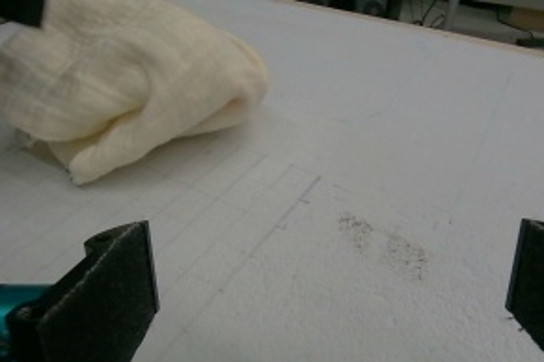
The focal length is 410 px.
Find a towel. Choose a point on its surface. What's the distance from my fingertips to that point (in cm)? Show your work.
Where the fingertips would meet: at (320, 247), depth ≈ 11.2 cm
Towel: at (112, 81), depth ≈ 21.2 cm
Forward = object depth − fingertip depth = 21.2 − 11.2 = 10.0 cm
Right of the fingertips ≈ -10.1 cm
Down from the fingertips ≈ -8.1 cm
Total distance = √(forward² + right² + down²) = √(10.0² + (-10.1)² + (-8.1)²) = 16.4 cm
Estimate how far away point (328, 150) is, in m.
0.260
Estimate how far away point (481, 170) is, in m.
0.246
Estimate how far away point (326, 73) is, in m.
0.337
